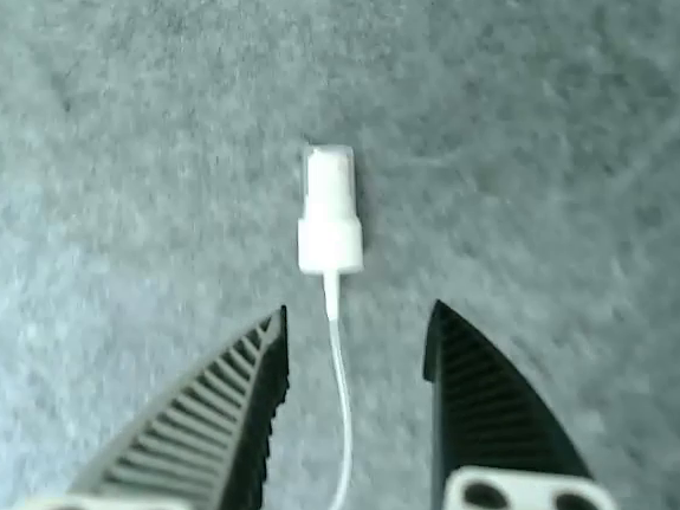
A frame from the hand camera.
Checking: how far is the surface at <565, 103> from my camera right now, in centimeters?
about 18.6 centimeters

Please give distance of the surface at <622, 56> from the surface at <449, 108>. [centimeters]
about 5.9 centimeters

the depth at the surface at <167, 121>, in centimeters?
about 21.8 centimeters

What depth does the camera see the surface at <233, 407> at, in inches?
about 3.9 inches

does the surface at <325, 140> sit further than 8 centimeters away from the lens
yep

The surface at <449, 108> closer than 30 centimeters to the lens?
yep

